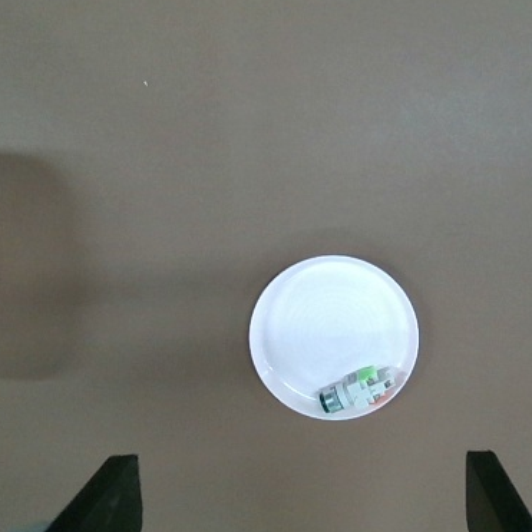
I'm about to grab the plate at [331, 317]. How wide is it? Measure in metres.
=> Around 0.183 metres.
